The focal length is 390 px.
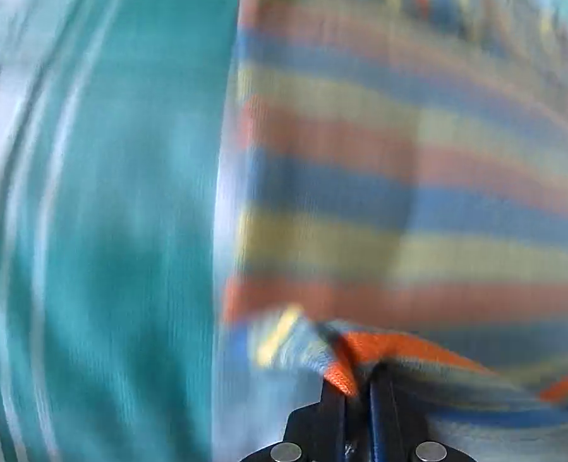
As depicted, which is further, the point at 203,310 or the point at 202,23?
the point at 202,23

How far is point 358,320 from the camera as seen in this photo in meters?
0.170

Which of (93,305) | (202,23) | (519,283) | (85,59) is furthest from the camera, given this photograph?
(519,283)

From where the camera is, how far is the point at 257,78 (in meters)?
0.186

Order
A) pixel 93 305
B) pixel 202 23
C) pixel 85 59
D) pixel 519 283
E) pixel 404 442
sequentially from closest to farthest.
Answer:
pixel 404 442 < pixel 93 305 < pixel 85 59 < pixel 202 23 < pixel 519 283

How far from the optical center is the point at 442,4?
0.865ft

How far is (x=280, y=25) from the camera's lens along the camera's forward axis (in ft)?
0.661

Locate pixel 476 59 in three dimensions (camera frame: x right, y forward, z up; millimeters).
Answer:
(142, 255, 138)

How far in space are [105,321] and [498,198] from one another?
8.90 inches

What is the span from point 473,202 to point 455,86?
87mm

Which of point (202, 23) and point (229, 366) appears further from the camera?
point (202, 23)

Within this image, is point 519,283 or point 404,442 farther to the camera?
point 519,283

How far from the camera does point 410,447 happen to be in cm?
7.1

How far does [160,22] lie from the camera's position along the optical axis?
0.177 metres

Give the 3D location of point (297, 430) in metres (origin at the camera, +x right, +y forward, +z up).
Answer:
(0.002, 0.081, -0.045)

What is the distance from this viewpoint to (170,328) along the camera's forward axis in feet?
0.471

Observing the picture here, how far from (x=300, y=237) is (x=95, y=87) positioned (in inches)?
4.68

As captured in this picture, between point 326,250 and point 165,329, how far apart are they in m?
0.077

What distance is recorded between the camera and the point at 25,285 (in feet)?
0.414

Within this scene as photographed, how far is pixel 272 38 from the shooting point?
0.197 metres

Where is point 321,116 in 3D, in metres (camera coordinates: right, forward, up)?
(0.017, 0.191, 0.058)

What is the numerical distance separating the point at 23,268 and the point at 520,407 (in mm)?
209

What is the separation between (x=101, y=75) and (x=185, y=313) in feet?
0.379
